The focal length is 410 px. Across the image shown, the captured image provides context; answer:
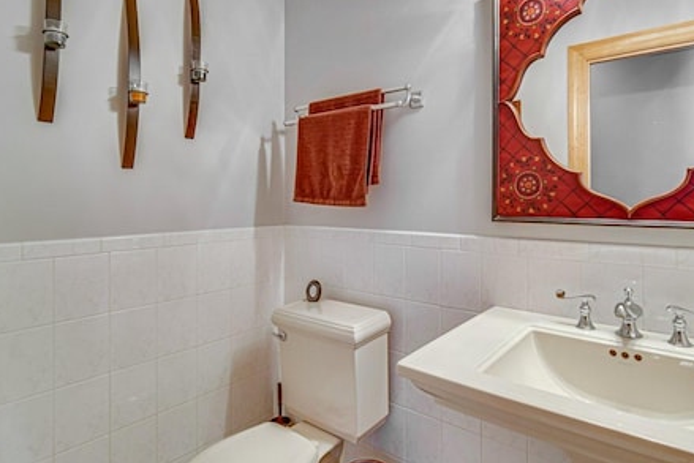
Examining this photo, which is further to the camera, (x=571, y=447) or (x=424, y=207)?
(x=424, y=207)

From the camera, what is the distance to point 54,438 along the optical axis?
136 cm

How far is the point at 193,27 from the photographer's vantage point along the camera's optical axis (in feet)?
5.05

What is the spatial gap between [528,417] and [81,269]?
4.38 ft

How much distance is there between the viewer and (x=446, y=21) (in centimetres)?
132

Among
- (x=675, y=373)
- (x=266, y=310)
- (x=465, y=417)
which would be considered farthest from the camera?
(x=266, y=310)

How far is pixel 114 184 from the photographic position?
1426 mm

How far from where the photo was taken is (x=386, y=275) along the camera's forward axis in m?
1.54

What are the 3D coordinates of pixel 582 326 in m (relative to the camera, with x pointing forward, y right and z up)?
(1.05, 0.63, -0.25)

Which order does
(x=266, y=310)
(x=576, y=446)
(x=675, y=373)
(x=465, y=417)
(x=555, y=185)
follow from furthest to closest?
(x=266, y=310), (x=465, y=417), (x=555, y=185), (x=675, y=373), (x=576, y=446)

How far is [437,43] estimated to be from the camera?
135 cm

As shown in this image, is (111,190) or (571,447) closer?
(571,447)

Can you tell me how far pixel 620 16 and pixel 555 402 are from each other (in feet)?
3.24

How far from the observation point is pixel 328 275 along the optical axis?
1.75 m

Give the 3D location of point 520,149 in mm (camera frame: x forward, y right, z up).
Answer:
(1175, 535, 253)

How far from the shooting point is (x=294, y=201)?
5.75 ft

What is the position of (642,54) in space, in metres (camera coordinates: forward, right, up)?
(0.96, 0.78, 0.46)

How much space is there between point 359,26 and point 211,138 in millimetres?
748

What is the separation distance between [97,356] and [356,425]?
2.83 ft

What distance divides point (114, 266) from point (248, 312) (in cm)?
57

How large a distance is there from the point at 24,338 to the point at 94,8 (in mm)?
1021

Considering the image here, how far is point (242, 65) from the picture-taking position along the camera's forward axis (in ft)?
5.69

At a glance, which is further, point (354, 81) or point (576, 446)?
point (354, 81)
